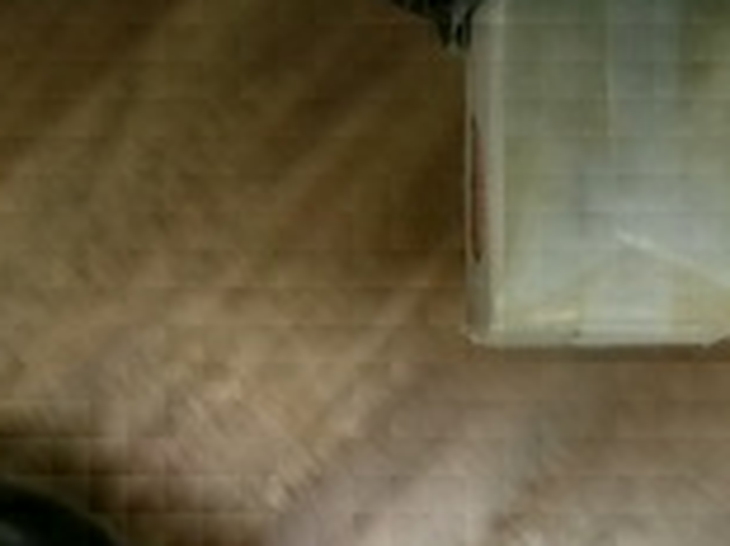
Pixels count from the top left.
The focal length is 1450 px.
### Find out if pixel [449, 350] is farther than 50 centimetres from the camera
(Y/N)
N

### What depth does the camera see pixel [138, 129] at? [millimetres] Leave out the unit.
302

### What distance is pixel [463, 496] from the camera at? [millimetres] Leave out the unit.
289

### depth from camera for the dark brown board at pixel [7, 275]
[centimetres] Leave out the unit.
29.8

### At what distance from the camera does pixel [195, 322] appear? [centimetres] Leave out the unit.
29.6

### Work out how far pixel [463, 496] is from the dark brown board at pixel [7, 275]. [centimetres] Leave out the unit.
10.4

